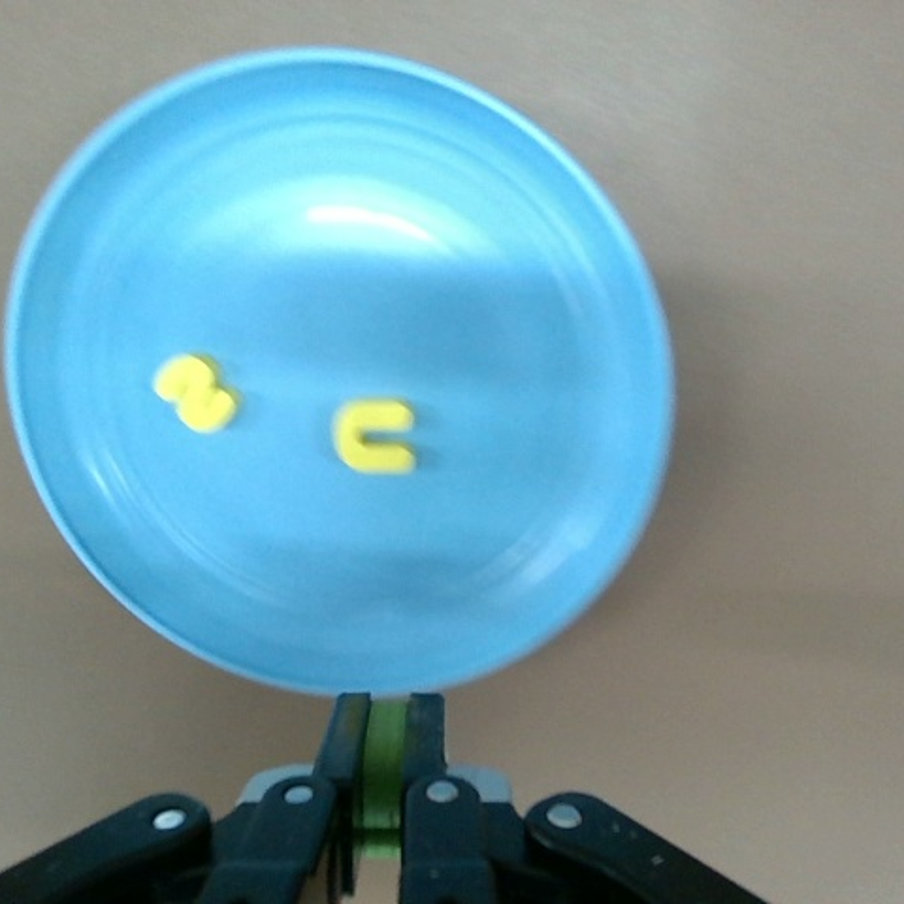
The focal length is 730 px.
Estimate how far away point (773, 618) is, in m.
0.260
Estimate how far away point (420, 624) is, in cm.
25.2
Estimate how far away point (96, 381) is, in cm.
22.8
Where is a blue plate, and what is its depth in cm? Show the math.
Location: (338, 349)
Edge pixels: (6, 371), (671, 371)
Size in pixels = 671 - 6 = 665 px
Physical size ~ 19.5 cm
Distance from the camera = focal length * physical size / size in pixels = 730 * 19.5 / 665 = 21.4 cm
